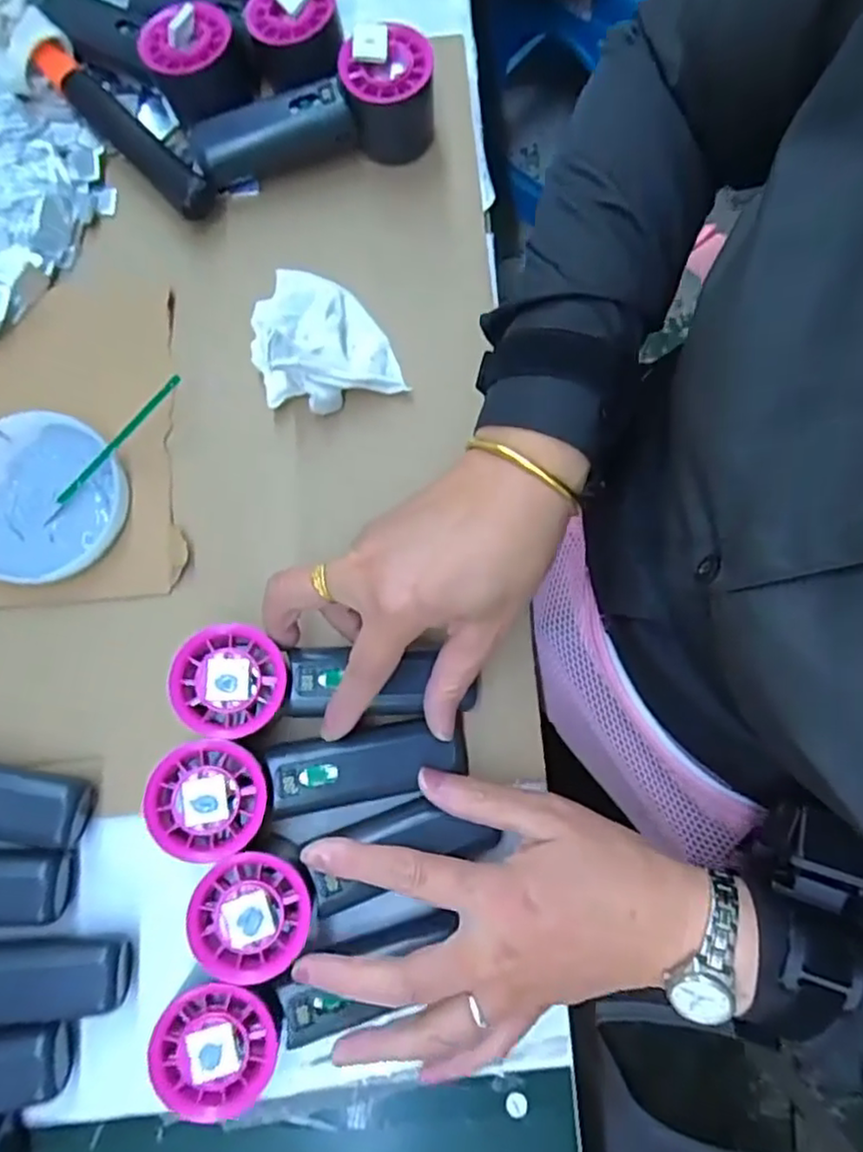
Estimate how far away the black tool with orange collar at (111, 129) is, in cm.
44.4
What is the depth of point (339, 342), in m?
0.39
